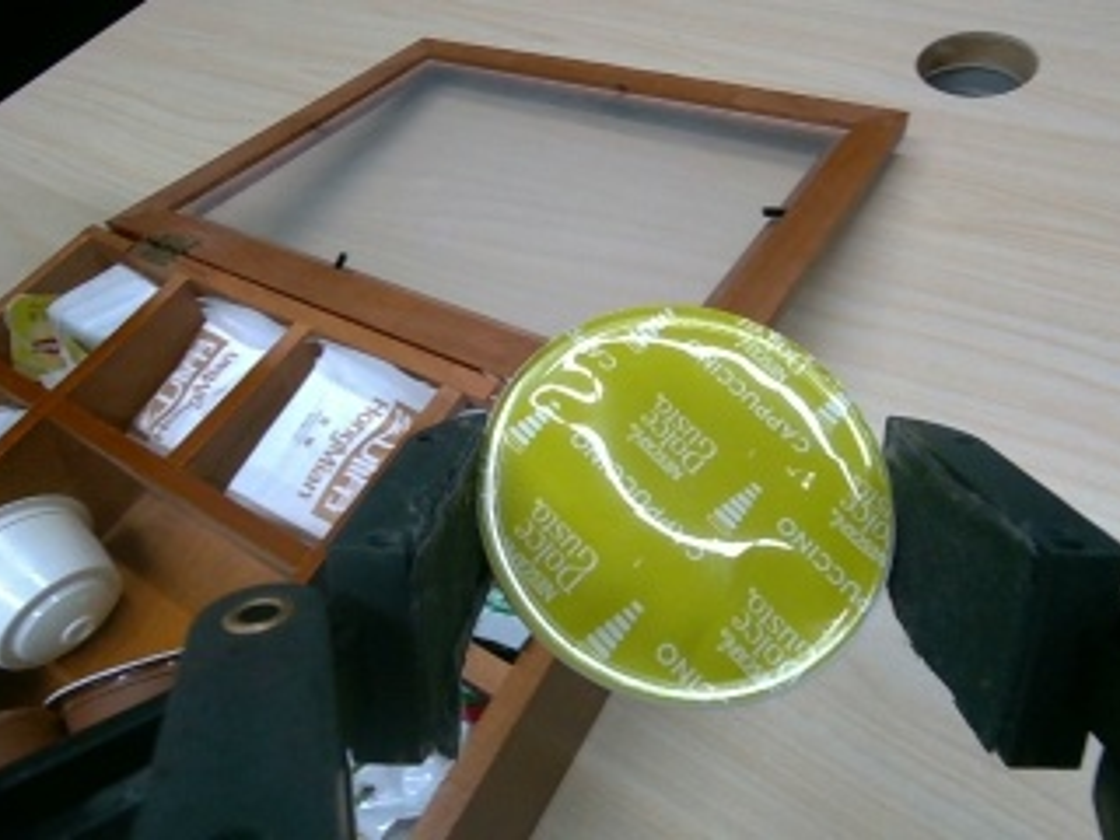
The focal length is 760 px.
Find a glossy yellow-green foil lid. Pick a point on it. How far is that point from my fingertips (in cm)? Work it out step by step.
Where the fingertips would meet: at (678, 463), depth ≈ 11.2 cm
Glossy yellow-green foil lid: at (687, 498), depth ≈ 8.5 cm
Forward = object depth - fingertip depth = 8.5 - 11.2 = -2.7 cm
Right of the fingertips ≈ -0.1 cm
Down from the fingertips ≈ 0.2 cm
Distance = sqrt(forward^2 + right^2 + down^2) = sqrt((-2.7)^2 + (-0.1)^2 + 0.2^2) = 2.7 cm
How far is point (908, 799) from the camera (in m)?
0.18
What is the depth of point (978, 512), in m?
0.07
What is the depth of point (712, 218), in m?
0.31
